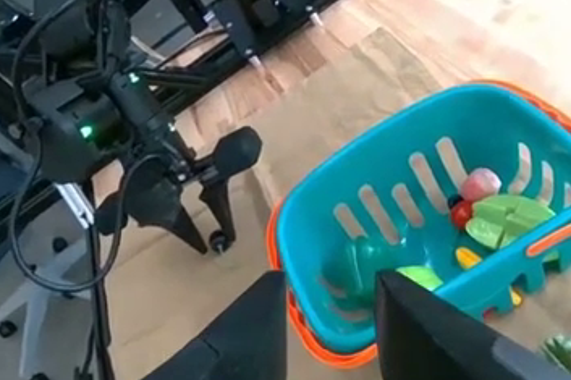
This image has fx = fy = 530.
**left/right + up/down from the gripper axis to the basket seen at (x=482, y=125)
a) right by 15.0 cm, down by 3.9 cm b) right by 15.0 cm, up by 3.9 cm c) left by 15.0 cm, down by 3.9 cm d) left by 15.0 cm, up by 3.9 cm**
a)

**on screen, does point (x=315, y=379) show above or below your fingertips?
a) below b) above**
a)

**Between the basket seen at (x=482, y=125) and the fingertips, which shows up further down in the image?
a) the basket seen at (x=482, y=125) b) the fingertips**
b)

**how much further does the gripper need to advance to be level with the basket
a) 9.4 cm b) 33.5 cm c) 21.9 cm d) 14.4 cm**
b)

